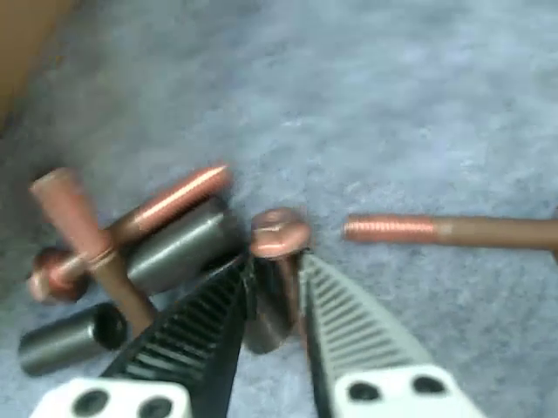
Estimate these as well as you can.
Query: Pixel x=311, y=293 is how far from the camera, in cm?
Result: ~10.7 cm
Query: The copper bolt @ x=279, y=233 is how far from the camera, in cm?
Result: ~11.3 cm
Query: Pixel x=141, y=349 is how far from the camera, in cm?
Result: ~8.9 cm
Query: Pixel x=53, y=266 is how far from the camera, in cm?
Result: ~12.8 cm
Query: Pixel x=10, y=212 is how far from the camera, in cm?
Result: ~12.4 cm
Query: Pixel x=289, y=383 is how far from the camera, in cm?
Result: ~14.7 cm
